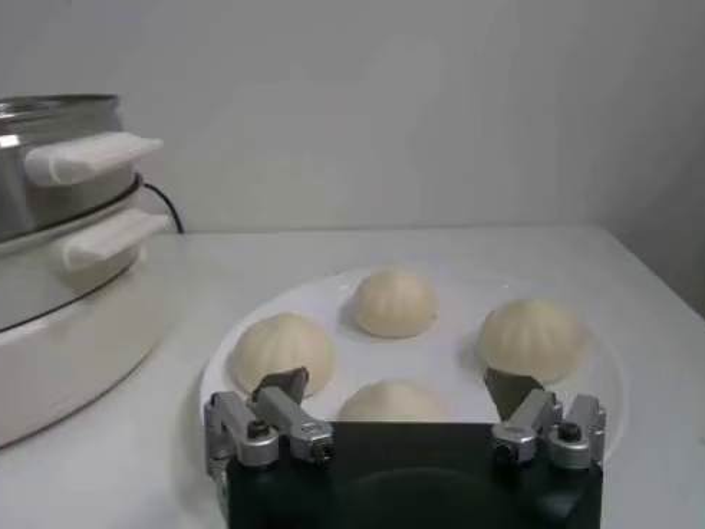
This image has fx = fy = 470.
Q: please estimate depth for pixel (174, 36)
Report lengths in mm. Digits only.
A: 634
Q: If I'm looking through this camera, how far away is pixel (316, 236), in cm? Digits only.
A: 69.6
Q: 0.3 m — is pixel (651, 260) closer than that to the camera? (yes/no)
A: no
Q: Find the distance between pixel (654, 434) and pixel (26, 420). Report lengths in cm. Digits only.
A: 43.5
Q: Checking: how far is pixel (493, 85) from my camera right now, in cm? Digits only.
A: 59.1
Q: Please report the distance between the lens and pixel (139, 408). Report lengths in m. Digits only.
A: 0.381
